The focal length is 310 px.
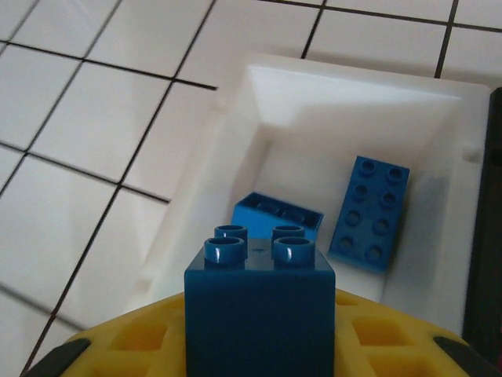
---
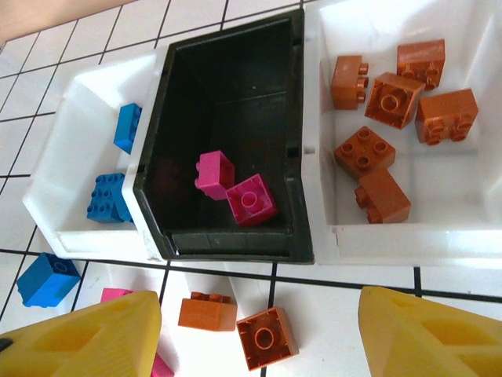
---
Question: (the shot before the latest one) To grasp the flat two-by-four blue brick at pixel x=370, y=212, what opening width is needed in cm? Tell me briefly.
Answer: Approximately 3 centimeters.

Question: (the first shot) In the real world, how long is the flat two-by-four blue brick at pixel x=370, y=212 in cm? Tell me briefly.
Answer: Looks like 6 centimeters.

